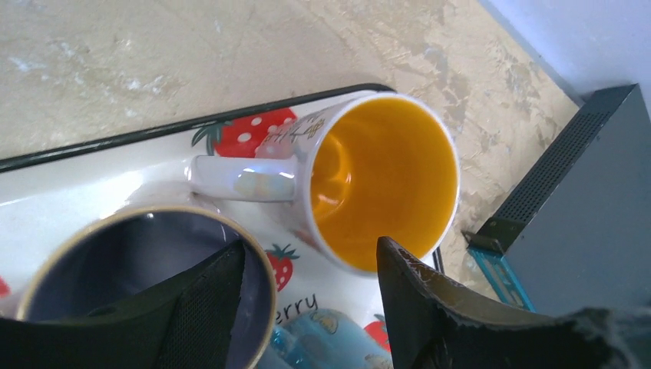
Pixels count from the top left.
Is the spot at (280, 197) in excess of 9 centimetres from the lens?
yes
Based on this photo, what's the distance between the spot at (280, 197) and the spot at (472, 205) (centimeters)?
I get 26.6 centimetres.
Which object, the spot at (315, 123) or the spot at (472, 205), has more distance to the camera?
The spot at (472, 205), it's more distant.
Check which of the spot at (442, 312) and the spot at (68, 145) is farther from the camera.
The spot at (68, 145) is more distant.
depth from camera for the spot at (527, 53)
(in centimeters)
I'd estimate 37.4 centimetres.
